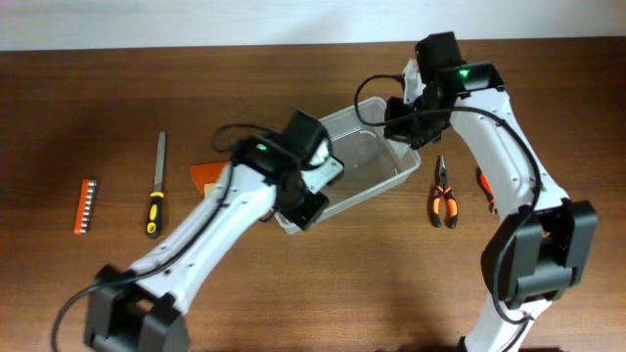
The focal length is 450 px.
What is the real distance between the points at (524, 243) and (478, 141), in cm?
14.7
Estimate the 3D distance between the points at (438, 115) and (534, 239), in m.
0.268
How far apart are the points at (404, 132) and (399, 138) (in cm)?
1.5
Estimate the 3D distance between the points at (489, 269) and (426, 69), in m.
0.310
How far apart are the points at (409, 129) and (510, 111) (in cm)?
20.9
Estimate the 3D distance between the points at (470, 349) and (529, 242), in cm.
28.9
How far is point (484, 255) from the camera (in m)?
0.539
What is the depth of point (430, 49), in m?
0.665
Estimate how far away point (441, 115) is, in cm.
66.8
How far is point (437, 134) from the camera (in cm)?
77.1
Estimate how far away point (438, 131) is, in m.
0.772
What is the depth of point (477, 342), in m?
0.655
